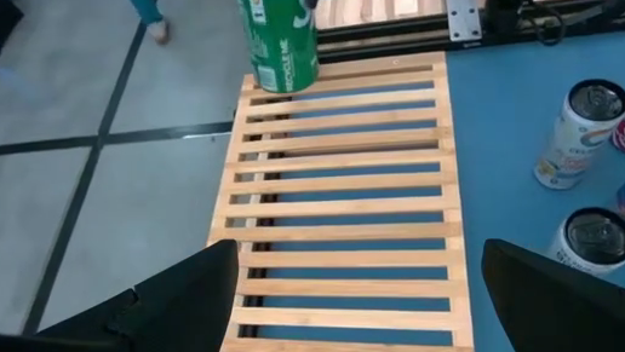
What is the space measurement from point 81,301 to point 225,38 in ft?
4.613

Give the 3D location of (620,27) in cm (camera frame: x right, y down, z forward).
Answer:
(48.9, -23.6, 60.7)

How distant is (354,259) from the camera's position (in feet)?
1.178

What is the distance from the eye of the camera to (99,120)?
2000mm

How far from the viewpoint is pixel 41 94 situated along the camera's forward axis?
7.343 feet

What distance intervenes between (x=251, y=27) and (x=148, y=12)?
212.9 cm

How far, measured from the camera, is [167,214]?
5.218ft

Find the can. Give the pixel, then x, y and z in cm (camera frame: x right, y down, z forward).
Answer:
(275,28), at (-3.1, -12.5, 33.7)

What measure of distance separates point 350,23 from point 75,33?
7.890ft

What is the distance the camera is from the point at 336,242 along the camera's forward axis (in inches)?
15.22

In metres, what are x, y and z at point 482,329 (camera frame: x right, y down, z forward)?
(0.201, 0.182, 0.448)

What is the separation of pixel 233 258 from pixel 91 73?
2523 millimetres

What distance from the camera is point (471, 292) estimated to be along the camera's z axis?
473mm

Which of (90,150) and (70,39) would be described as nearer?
(90,150)

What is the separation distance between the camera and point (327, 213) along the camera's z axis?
39.1 centimetres

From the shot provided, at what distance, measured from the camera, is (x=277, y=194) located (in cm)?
42.4

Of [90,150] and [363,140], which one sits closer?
[363,140]

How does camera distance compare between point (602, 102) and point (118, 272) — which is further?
point (118, 272)
